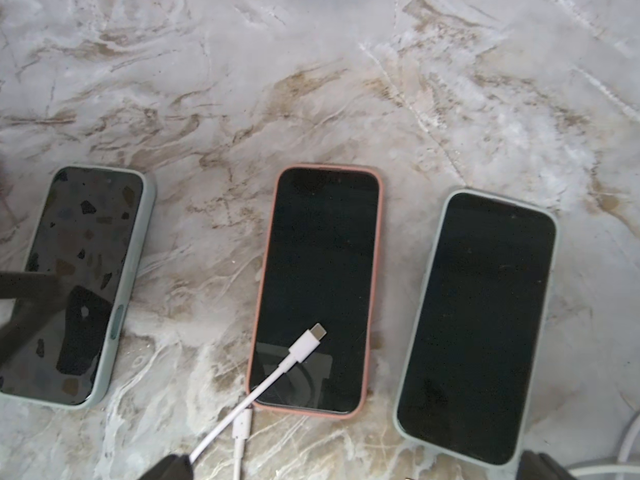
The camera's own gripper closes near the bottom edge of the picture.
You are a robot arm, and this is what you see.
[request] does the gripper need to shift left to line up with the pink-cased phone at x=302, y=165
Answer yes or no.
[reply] Yes.
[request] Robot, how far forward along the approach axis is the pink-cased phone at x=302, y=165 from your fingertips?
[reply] ~179 mm.
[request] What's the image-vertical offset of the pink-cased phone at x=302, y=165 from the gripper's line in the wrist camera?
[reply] Up 44 mm.
